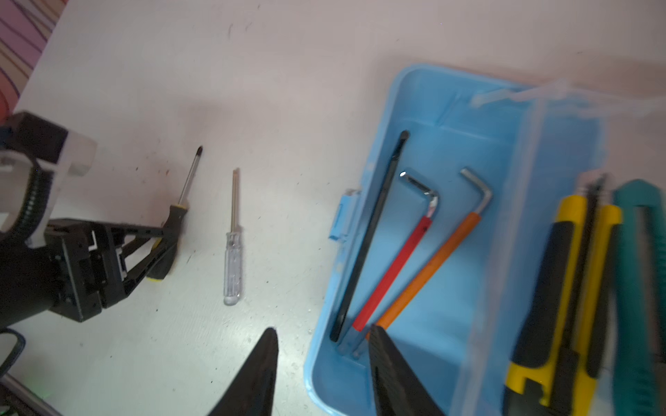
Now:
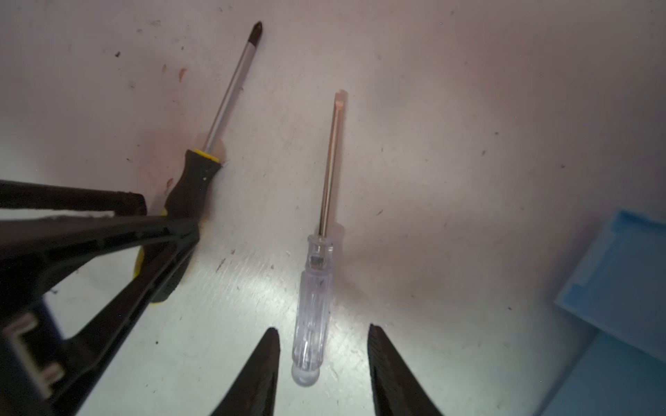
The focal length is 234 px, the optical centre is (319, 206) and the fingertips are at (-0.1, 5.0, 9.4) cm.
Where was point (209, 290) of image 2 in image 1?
[184, 273]
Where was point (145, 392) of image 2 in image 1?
[150, 342]
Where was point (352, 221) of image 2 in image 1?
[247, 224]
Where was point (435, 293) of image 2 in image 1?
[288, 249]
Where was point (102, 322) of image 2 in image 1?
[137, 267]
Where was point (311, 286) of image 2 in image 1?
[230, 256]
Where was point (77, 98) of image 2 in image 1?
[116, 192]
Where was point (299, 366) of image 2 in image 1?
[226, 296]
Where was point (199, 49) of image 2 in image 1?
[175, 161]
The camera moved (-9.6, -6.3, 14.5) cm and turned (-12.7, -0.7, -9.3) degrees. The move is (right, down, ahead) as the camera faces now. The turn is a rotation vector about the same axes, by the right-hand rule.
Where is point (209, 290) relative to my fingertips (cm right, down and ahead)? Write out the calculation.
In image 1: (184, 273)
Lens distortion: small
Corrected for the turn = (184, 273) rotated by (12.7, 0.7, 9.3) degrees = (187, 198)
Shift in y = 198 − 290 = -92 px
Pixels from centre = 198 − 206 = -8 px
Depth = (focal length × move down − pixels from centre × move ahead) ÷ shift = (234 × (-6.3) − (-8) × 14.5) ÷ (-92) = (-1474.2 − (-116)) ÷ (-92) = -1358.2 ÷ (-92) = 14.8 cm
Right of the camera ≈ -6.9 cm
Down from the camera ≈ 4.9 cm
From the fingertips = (right, down, depth) − fingertips = (-6.9, 4.9, 14.8) − (-0.1, 5.0, 9.4) = (-6.8, -0.1, 5.4) cm
Between the fingers? no
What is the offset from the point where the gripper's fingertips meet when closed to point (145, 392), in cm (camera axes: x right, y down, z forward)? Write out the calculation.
In image 1: (150, 342)
Lens distortion: small
Corrected for the turn = (150, 342) rotated by (12.7, 0.7, 9.3) degrees = (154, 254)
Shift in y = 254 − 392 = -138 px
Pixels from centre = 254 − 206 = 48 px
Depth = (focal length × move down − pixels from centre × move ahead) ÷ shift = (234 × (-6.3) − 48 × 14.5) ÷ (-138) = (-1474.2 − 696) ÷ (-138) = -2170.2 ÷ (-138) = 15.7 cm
Right of the camera ≈ -11.8 cm
Down from the camera ≈ 11.7 cm
From the fingertips = (right, down, depth) − fingertips = (-11.8, 11.7, 15.7) − (-0.1, 5.0, 9.4) = (-11.7, 6.7, 6.3) cm
Between the fingers? no
